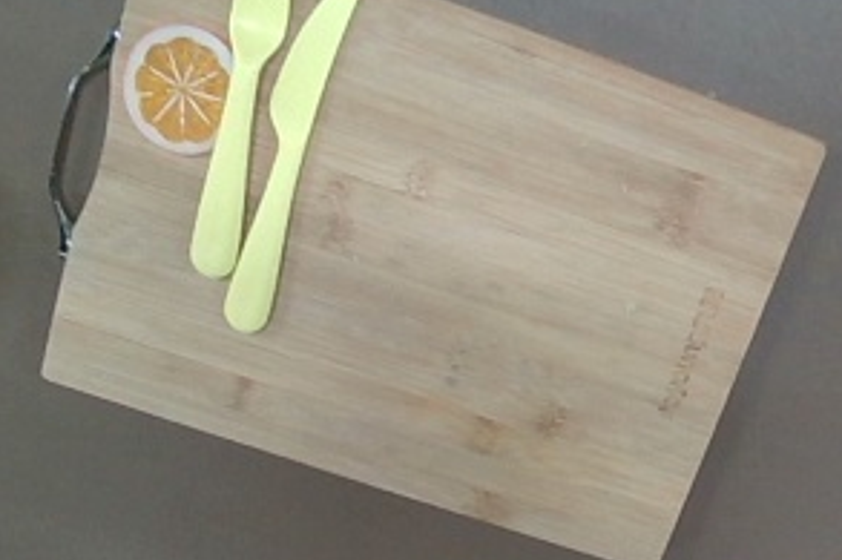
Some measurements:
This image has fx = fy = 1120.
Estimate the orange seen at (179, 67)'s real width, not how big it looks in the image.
1.8 inches.
